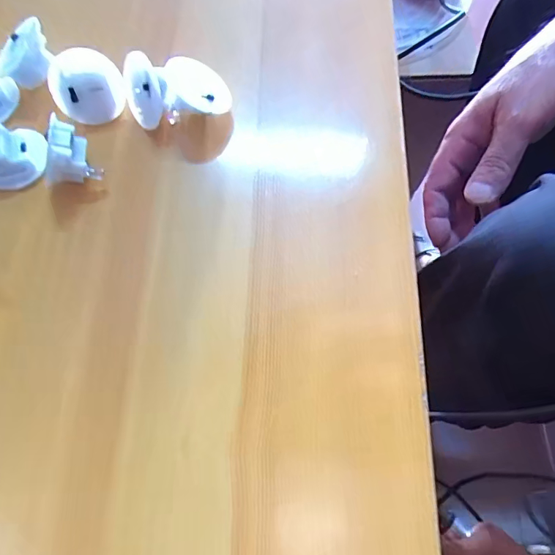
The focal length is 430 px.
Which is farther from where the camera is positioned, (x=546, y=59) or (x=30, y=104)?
(x=546, y=59)

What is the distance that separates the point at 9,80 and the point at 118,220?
0.092 m

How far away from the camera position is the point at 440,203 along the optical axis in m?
0.333

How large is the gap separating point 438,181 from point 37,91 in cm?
27.0

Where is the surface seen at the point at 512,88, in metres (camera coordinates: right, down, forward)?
(0.155, -0.124, 0.283)

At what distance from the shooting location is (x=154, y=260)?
0.209 m

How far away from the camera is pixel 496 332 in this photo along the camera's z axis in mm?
235

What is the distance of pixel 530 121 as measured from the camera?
0.279 meters

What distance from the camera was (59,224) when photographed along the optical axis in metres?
0.200

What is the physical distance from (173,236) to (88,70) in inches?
3.39

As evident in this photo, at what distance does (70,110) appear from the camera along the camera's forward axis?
211mm

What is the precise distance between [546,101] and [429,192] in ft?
0.301

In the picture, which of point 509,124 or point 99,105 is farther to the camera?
point 509,124

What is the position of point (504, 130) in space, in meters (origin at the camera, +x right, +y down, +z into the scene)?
(0.152, -0.098, 0.288)

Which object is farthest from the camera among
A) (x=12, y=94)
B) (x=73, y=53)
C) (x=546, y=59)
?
(x=546, y=59)

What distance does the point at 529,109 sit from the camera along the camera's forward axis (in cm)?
27.5

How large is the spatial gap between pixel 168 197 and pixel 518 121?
0.230m

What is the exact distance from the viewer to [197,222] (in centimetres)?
21.0

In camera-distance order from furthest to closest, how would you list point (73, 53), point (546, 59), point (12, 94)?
point (546, 59) → point (12, 94) → point (73, 53)

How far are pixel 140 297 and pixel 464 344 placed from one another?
0.177 metres

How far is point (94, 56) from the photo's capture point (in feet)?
0.657

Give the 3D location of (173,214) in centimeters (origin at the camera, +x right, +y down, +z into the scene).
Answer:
(-5.1, -3.1, 21.1)

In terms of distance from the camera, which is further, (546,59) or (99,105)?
(546,59)
